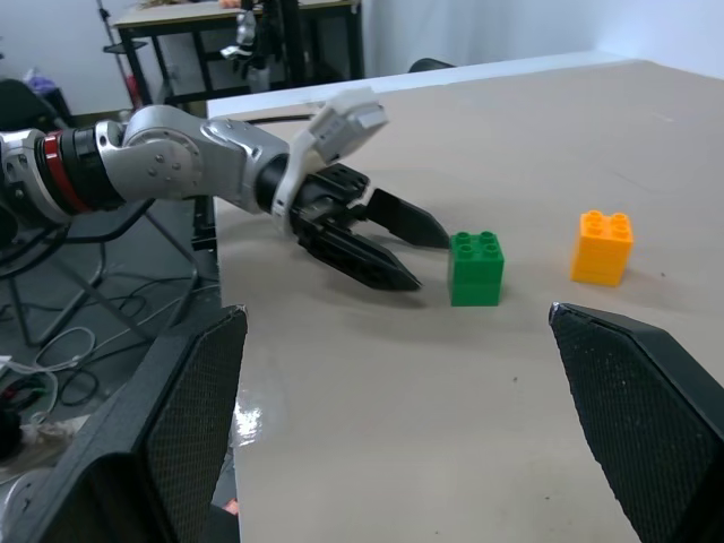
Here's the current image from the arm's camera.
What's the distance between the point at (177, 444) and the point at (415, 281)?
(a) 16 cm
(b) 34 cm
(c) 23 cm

(c)

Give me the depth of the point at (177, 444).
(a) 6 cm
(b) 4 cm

(a)

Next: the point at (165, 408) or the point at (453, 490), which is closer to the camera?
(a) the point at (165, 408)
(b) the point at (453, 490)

(a)

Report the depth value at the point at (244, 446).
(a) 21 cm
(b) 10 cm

(a)

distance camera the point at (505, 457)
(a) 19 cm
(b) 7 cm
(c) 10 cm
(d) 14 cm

(a)

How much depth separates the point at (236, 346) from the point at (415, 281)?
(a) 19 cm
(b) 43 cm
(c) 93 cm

(a)

